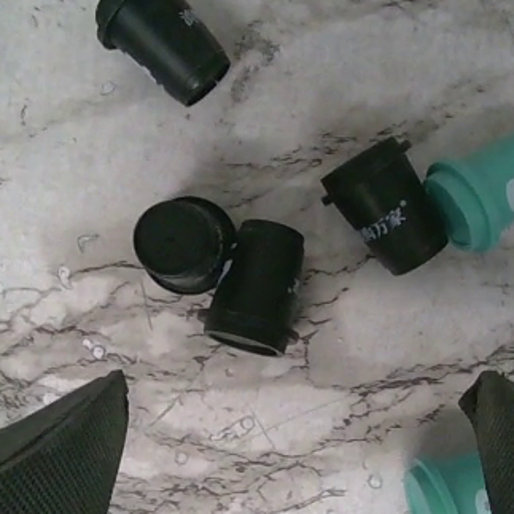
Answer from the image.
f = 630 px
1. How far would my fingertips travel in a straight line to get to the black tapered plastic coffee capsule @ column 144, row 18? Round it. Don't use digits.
fifteen centimetres
